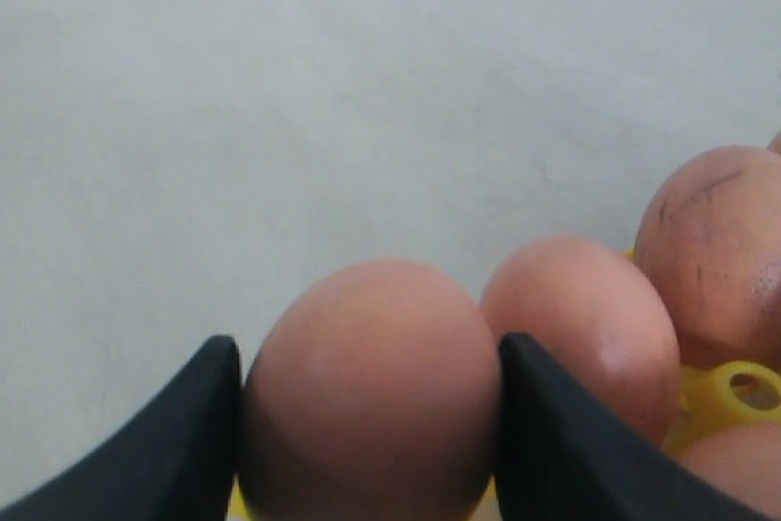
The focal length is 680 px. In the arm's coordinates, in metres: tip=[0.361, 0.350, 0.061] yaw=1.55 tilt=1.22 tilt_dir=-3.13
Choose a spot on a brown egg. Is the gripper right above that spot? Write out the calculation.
Brown egg: at (368, 425)
Going straight down, the gripper lands at: (369, 384)
Offset right in the image ~ 0.001 m
Offset up in the image ~ -0.019 m
Image right, in the arm's axes = (cos(yaw), sin(yaw)) = (cos(1.55), sin(1.55)) = (0.021, 1.000)
Image up, in the arm's axes = (-sin(yaw), cos(yaw)) = (-1.000, 0.021)
Move = offset right * image right + offset up * image up = 0.001 * (0.021, 1.000) + (-0.019) * (-1.000, 0.021) = (0.019, 0.001) m
Target = tip + move = (0.361, 0.350) + (0.019, 0.001) = (0.380, 0.351) m
Distance to move = sqrt(0.019**2 + 0.001**2) = 0.019 m
Lined up (within 0.02 m)? 0.019 < 0.02, so yes
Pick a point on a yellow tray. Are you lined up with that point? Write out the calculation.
Yellow tray: at (751, 386)
Going straight down, the gripper lands at: (369, 384)
Offset right in the image ~ 0.078 m
Offset up in the image ~ 0.014 m
Image right, in the arm's axes = (cos(yaw), sin(yaw)) = (cos(1.55), sin(1.55)) = (0.021, 1.000)
Image up, in the arm's axes = (-sin(yaw), cos(yaw)) = (-1.000, 0.021)
Move = offset right * image right + offset up * image up = 0.078 * (0.021, 1.000) + 0.014 * (-1.000, 0.021) = (-0.012, 0.078) m
Target = tip + move = (0.361, 0.350) + (-0.012, 0.078) = (0.349, 0.428) m
Distance to move = sqrt((-0.012)**2 + 0.078**2) = 0.079 m
Lined up (within 0.02 m)? 0.079 >= 0.02, so no
